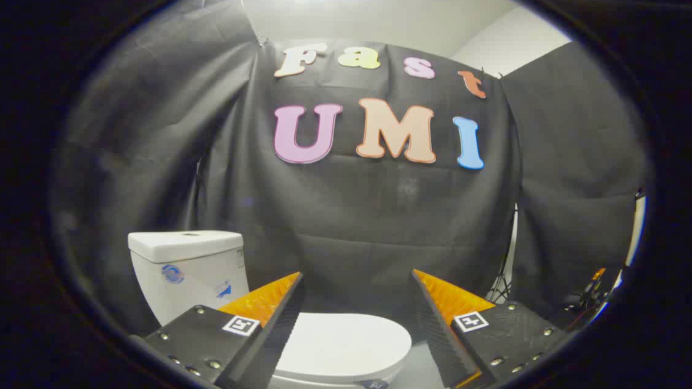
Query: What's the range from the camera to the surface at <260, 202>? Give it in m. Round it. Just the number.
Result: 0.85
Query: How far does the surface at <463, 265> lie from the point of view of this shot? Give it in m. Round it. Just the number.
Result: 0.76
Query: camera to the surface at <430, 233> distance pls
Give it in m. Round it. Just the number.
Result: 0.79
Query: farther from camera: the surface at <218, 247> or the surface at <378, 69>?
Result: surface at <378, 69>
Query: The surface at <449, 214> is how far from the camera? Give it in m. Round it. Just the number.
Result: 0.81
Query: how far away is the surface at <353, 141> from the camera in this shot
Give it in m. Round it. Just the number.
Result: 0.88
